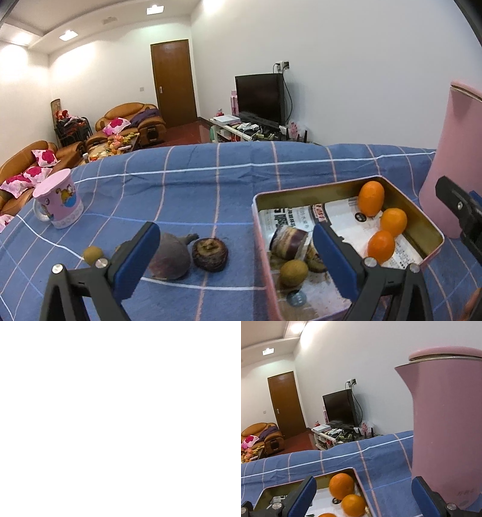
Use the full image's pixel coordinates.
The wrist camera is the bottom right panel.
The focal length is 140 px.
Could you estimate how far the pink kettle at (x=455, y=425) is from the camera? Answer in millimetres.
114 mm or so.

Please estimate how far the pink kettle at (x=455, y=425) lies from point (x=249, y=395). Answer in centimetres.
Approximately 467.9 cm.

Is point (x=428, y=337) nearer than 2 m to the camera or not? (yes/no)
yes

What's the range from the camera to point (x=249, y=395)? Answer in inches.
Maybe 122.3 in.

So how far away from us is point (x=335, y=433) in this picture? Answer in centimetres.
Around 175.3 cm.

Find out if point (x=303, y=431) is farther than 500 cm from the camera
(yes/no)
no

